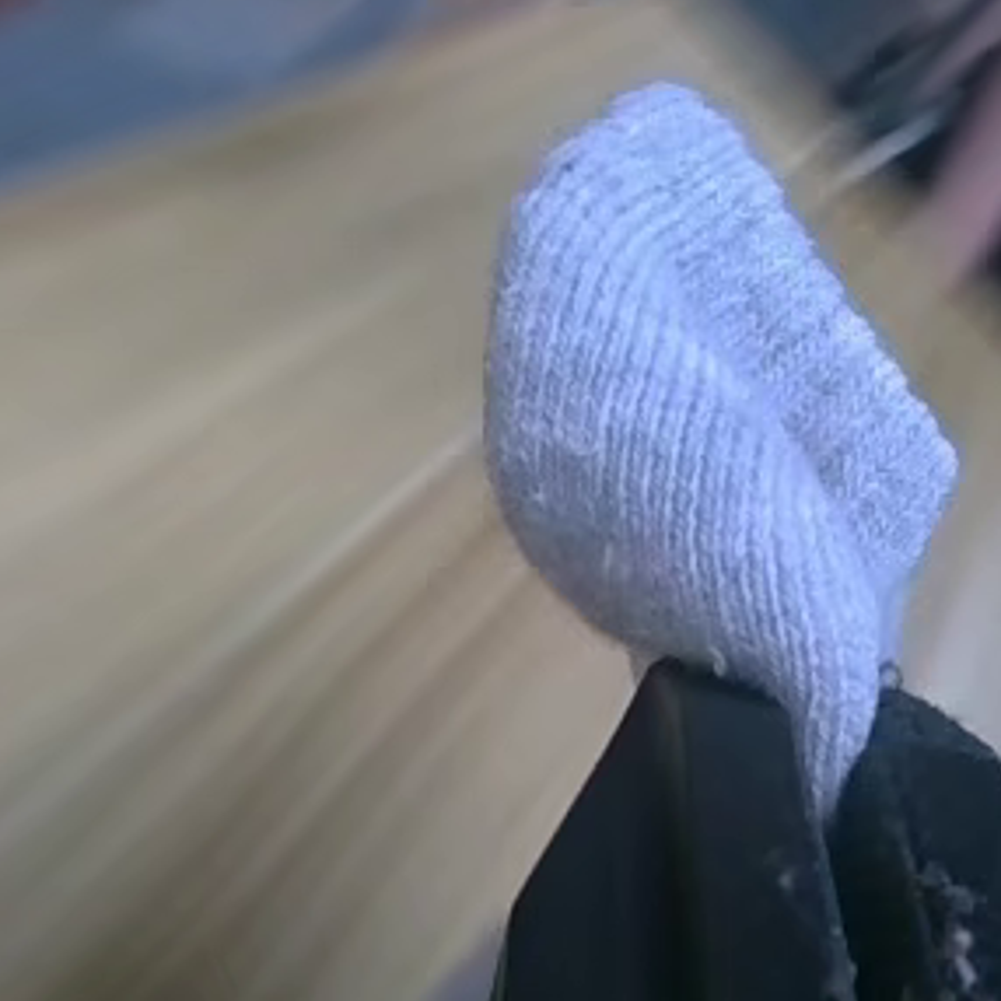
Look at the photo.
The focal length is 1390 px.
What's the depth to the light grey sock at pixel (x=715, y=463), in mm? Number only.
79
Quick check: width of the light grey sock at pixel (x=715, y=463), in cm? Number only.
3.9
